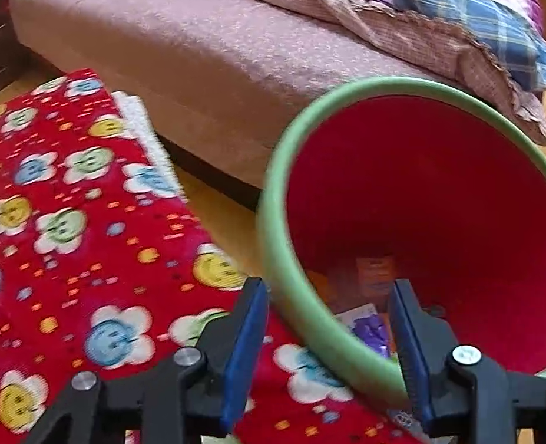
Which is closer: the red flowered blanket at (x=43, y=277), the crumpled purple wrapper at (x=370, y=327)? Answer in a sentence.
I'd say the red flowered blanket.

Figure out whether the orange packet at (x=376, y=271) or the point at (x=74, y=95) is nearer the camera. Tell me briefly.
The point at (x=74, y=95), it seems.

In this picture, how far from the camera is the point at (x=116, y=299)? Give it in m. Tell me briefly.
Around 0.179 m.

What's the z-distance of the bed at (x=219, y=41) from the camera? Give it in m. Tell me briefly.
Roughly 0.592 m from the viewpoint.

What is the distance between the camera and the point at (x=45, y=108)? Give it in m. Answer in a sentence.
That's 0.280 m.

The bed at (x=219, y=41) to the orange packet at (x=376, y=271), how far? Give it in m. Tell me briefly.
Looks like 0.478 m.

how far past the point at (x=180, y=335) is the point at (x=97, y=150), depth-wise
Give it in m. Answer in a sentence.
That's about 0.079 m.

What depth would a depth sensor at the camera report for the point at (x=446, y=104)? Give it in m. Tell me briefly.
0.260 m from the camera.

